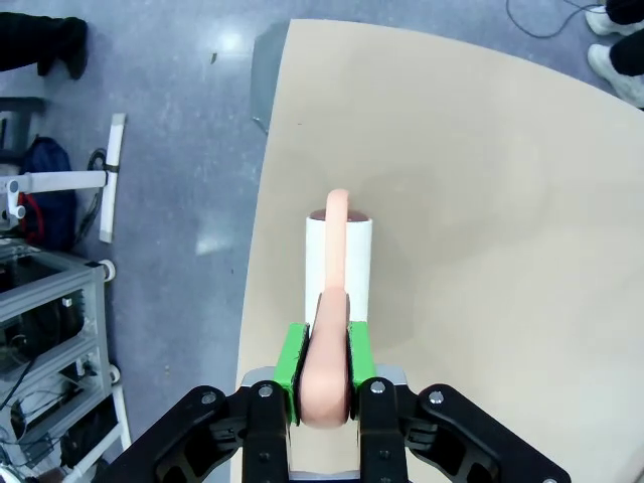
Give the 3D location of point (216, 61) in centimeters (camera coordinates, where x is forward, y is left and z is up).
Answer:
(111.5, 35.9, 64.1)

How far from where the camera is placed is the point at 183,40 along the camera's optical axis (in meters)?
1.115

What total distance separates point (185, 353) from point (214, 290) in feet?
1.040

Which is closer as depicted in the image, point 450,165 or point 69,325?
point 450,165

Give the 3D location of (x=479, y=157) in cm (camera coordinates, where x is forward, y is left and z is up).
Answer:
(24.5, -11.6, 6.6)

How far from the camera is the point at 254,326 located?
29.4 cm

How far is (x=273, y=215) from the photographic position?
27.6 centimetres

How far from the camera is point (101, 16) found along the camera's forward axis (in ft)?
3.728

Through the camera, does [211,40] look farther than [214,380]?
No

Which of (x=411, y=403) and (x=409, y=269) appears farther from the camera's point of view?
(x=409, y=269)

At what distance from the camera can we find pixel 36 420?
1054 millimetres

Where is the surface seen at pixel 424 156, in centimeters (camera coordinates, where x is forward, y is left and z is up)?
(25.1, -7.4, 6.6)

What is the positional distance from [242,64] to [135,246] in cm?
77.8

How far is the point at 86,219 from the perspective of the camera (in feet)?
4.263

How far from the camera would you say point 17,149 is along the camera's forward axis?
1180mm

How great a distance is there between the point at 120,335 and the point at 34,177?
806 millimetres

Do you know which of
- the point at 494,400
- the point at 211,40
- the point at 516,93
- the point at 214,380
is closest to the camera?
the point at 516,93

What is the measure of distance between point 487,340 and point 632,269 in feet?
0.505

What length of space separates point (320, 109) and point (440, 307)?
0.175 m

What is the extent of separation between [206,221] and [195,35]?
0.684 meters

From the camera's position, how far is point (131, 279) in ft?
4.323

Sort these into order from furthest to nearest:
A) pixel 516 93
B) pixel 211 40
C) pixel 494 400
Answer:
pixel 211 40 > pixel 494 400 > pixel 516 93

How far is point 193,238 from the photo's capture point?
1245 mm
